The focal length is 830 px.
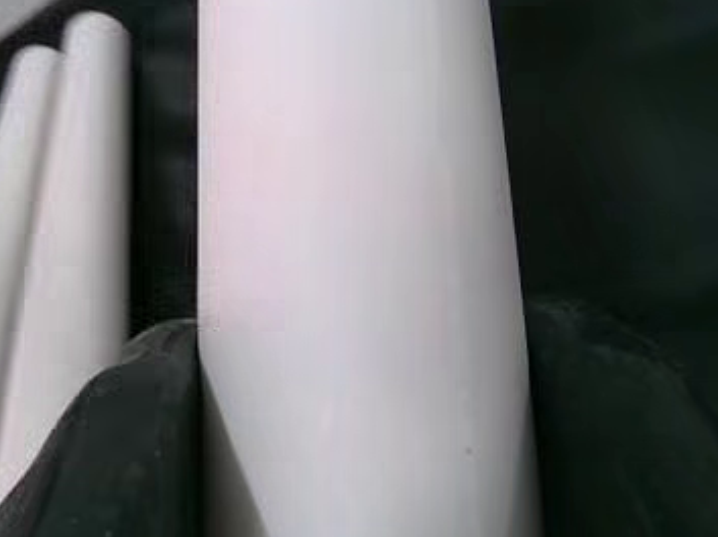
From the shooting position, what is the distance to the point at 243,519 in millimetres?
76

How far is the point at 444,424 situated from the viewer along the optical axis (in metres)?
0.08

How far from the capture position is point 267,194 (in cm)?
8.6

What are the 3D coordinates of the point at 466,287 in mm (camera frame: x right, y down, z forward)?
(11, 2, 83)

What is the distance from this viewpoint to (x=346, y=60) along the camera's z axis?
0.09 metres

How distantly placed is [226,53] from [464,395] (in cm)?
4.9

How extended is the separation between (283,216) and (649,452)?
4.1 centimetres

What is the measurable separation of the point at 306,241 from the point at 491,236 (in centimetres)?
2.0

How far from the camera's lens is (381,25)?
93 millimetres

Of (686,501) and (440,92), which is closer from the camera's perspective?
(686,501)

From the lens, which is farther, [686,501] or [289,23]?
[289,23]

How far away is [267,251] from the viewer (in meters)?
0.08

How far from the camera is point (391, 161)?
86mm

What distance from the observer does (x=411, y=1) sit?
9.5cm

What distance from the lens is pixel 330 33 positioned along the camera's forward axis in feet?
0.30

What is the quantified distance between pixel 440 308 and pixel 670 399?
0.02 metres

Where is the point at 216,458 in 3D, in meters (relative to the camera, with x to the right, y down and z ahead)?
(-0.014, 0.019, 0.080)

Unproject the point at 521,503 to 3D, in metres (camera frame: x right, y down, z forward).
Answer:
(0.015, 0.022, 0.077)

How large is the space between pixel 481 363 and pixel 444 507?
1.4cm
